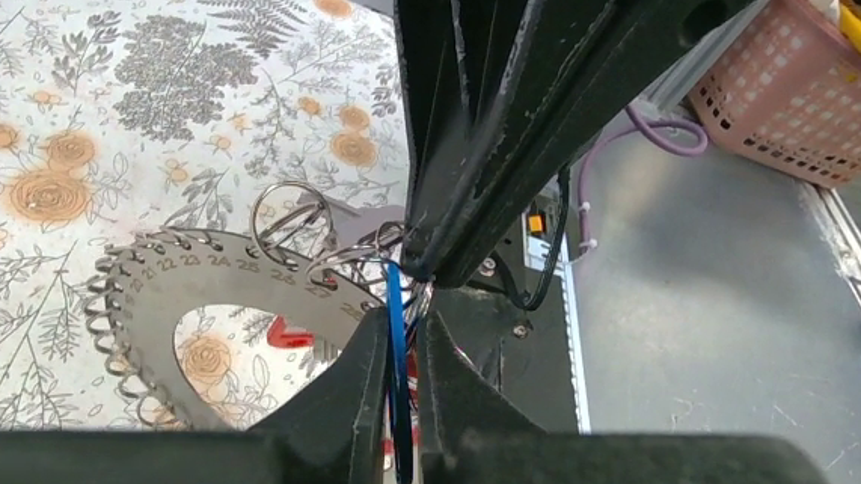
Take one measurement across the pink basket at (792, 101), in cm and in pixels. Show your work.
True size ≈ 16.7 cm
Opposite edges: (757, 161), (854, 50)
Size in pixels = √((854 - 757)² + (161 - 50)²) = 147 px
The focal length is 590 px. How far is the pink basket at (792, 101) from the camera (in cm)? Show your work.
Distance from the camera = focal length × true size / size in pixels = 590 × 16.7 / 147 = 67.0 cm
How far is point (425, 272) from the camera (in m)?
0.135
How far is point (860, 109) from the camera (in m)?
0.667
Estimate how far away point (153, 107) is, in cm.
42.6
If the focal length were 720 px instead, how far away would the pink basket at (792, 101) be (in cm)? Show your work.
Distance from the camera = focal length × true size / size in pixels = 720 × 16.7 / 147 = 81.8 cm
